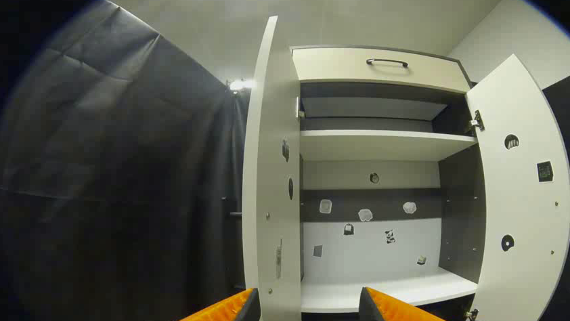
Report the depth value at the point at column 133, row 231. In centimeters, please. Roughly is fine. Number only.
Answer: 44
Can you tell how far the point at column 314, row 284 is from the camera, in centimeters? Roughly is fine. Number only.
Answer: 56
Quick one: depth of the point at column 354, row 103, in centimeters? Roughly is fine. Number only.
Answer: 67
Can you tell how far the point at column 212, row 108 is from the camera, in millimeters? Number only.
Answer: 1015
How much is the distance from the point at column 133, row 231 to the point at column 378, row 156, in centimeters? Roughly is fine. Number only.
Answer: 78
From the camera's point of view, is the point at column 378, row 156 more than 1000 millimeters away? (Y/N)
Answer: N
